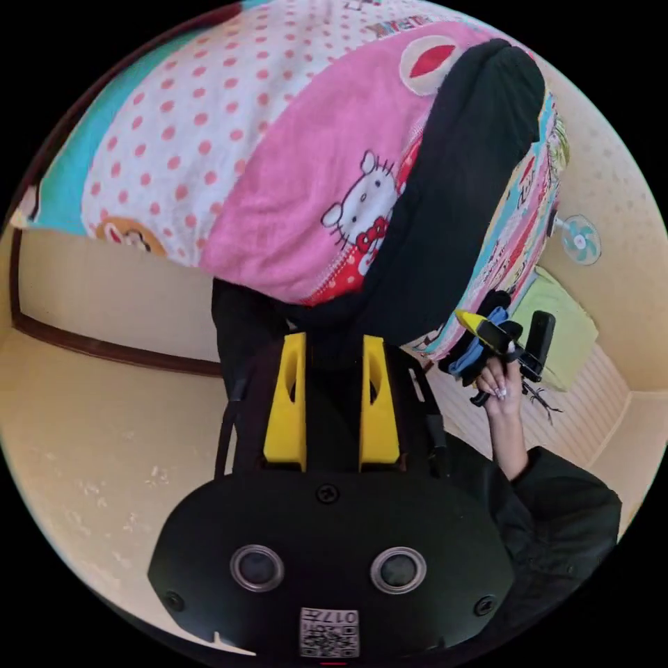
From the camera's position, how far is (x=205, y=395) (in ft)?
2.38

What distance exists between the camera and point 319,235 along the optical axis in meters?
0.14

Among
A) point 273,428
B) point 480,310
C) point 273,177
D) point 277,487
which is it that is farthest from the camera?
point 480,310

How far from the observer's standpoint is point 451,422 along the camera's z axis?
2288mm

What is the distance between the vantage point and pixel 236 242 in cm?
12.0

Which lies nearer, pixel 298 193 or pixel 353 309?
pixel 298 193

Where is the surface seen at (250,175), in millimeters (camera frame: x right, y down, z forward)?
(-54, -103, 90)

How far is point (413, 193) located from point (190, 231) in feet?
0.62

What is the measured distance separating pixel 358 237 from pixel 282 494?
0.18 m

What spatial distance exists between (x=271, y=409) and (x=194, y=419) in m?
0.79

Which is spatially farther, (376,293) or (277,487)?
(376,293)

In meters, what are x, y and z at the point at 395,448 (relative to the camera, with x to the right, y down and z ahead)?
(0.022, 0.039, 0.063)

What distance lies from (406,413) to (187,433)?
78.9 centimetres

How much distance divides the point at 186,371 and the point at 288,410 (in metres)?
0.93

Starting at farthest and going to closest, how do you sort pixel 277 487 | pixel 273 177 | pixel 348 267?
pixel 348 267, pixel 273 177, pixel 277 487

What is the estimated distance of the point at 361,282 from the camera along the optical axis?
7.51 inches

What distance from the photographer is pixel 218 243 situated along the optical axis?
4.51 inches

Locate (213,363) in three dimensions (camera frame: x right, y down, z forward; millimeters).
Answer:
(-582, 110, 820)

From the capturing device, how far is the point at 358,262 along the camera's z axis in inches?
6.81

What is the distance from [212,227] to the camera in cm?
10.3

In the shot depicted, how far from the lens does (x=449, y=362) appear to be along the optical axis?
25.05 inches

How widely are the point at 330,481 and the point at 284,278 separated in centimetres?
15.7

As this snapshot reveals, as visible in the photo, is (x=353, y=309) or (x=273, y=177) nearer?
(x=273, y=177)
